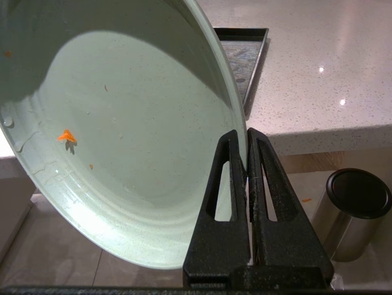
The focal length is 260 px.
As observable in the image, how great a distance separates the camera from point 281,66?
1.258 ft

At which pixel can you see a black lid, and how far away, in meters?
(353, 212), 0.771 meters

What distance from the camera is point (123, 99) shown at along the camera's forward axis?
204 millimetres

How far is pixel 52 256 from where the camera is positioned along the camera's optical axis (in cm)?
115.2

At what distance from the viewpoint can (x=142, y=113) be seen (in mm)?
200

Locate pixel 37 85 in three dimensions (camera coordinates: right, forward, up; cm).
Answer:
(-13.0, 23.0, 5.1)

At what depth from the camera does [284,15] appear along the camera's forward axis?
0.53 m

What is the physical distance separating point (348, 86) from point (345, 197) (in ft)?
2.01

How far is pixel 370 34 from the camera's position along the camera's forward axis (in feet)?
1.41

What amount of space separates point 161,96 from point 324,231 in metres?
0.95

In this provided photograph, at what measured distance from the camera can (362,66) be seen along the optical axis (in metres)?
0.36

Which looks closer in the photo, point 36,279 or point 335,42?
point 335,42

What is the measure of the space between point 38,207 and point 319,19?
143.5 cm

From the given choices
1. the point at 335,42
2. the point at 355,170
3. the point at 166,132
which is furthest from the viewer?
the point at 355,170

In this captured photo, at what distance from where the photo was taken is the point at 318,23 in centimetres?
48.5

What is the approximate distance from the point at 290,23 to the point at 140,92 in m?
0.43

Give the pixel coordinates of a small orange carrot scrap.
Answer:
(67, 136)

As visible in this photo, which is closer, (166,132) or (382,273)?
(166,132)

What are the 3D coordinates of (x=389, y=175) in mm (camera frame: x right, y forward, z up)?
(648, 821, -95)
